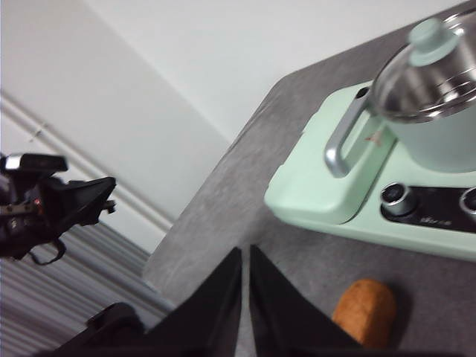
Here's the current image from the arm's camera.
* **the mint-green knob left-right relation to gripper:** Right
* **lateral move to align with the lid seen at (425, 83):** 196 mm to the right
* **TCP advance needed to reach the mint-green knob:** 242 mm
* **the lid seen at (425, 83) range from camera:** 365 mm
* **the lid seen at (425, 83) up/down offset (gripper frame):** 35 mm up
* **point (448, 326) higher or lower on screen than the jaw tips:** Lower
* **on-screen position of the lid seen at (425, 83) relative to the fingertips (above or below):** Above
